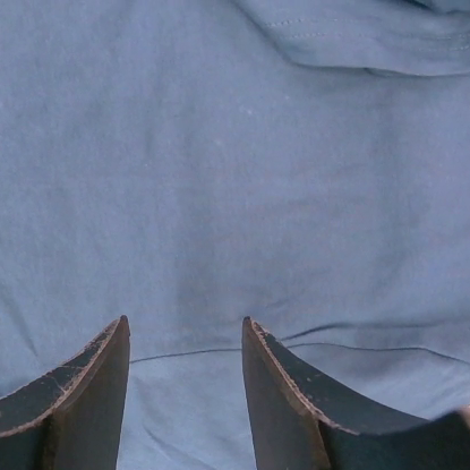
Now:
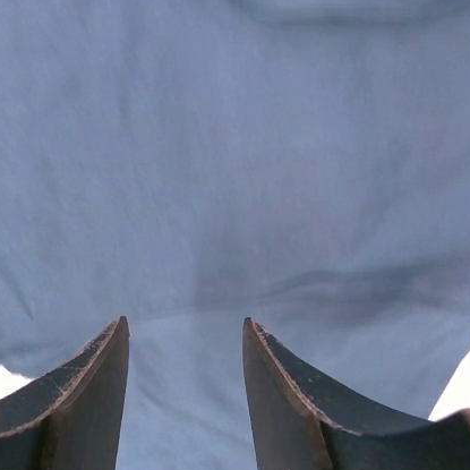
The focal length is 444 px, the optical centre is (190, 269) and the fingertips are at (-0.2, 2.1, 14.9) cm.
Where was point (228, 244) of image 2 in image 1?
[247, 286]
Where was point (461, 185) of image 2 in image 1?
out of view
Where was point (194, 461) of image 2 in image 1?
out of view
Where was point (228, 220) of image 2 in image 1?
[248, 262]
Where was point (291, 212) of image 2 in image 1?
[312, 258]
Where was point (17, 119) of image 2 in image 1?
[33, 141]
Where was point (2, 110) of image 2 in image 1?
[17, 130]
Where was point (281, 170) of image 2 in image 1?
[304, 216]
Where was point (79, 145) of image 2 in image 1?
[99, 175]
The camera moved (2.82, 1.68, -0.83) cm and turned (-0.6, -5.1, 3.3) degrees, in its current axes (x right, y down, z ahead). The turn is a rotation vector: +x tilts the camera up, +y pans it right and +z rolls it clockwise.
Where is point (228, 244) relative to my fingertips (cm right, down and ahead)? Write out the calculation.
In image 1: (247, 286)
Lens distortion: small
With the camera's turn undone = (247, 286) rotated by (0.6, 5.1, -3.3) degrees = (288, 277)
Shift in x = 288 − 228 = 60 px
Pixels from centre = 288 − 190 = 98 px
Depth = (focal length × move right − pixels from centre × move ahead) ÷ shift = (444 × 2.82 − 98 × (-0.83)) ÷ 60 = (1252.08 − (-81.34)) ÷ 60 = 1333.42 ÷ 60 = 22.2 cm
Right of the camera = (x − centre x) × depth ÷ focal length = (228 − 190) × 22.2 ÷ 444 = 1.9 cm
Down from the camera = (y − centre y) × depth ÷ focal length = (244 − 269) × 22.2 ÷ 444 = -1.2 cm
Offset = (right, down, depth) − fingertips = (1.9, -1.2, 22.2) − (-0.2, 2.1, 14.9) = (2.1, -3.3, 7.3) cm
Between the fingers? no
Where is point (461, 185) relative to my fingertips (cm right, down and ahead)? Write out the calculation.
In image 1: out of view, so can't triangulate
Estimated depth ≈ 21.6 cm
Right of the camera ≈ 13.4 cm
Down from the camera ≈ -4.1 cm
Offset = (right, down, depth) − fingertips = (13.4, -4.1, 21.6) − (-0.2, 2.1, 14.9) = (13.6, -6.2, 6.7) cm
Between the fingers? no
